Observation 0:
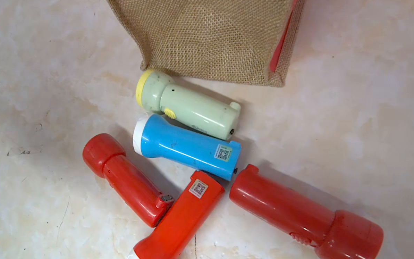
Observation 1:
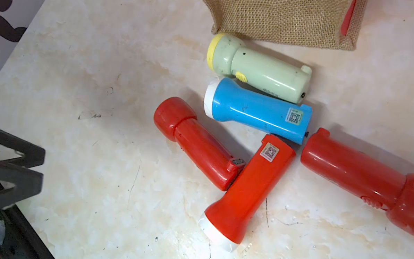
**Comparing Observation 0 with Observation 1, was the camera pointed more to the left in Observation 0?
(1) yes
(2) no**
2

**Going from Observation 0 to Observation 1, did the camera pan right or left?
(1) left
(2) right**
1

